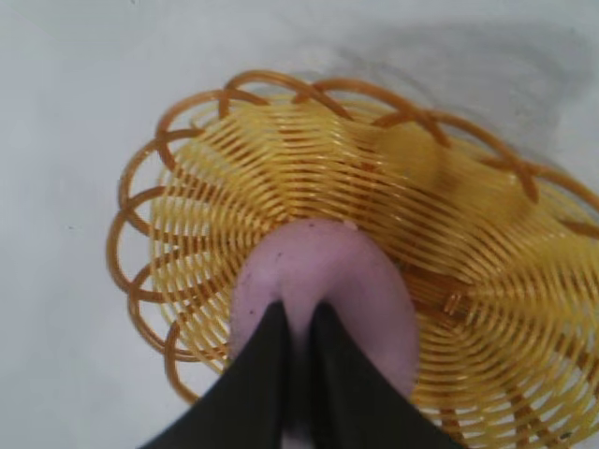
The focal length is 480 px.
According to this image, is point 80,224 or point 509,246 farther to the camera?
point 80,224

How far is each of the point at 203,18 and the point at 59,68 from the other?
0.074m

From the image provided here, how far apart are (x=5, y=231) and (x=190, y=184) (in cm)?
12.9

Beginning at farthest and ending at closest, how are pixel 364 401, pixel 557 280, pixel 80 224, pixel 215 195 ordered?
1. pixel 80 224
2. pixel 215 195
3. pixel 557 280
4. pixel 364 401

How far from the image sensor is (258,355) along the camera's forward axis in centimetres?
9.3

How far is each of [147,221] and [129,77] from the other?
0.220 feet

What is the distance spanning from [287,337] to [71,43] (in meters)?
0.169

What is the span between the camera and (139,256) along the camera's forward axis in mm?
213

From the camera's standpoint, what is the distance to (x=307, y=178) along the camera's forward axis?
0.169 meters

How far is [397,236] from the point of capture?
165mm

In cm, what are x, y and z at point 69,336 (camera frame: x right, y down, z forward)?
(-11.5, 6.0, 23.9)

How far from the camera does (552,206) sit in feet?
0.418

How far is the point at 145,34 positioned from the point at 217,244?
0.298 ft

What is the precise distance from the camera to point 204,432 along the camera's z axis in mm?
69

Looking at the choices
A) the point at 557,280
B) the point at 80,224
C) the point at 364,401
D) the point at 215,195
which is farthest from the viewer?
the point at 80,224

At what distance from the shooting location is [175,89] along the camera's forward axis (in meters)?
0.194

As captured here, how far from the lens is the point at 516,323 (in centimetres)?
15.4

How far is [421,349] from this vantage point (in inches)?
6.64

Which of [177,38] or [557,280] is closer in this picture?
[557,280]

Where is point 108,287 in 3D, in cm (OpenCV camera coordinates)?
(-9.0, 3.4, 22.4)

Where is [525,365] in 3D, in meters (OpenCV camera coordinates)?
(0.071, 0.048, 0.155)

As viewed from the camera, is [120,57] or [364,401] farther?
[120,57]

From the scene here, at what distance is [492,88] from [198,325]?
5.17 inches
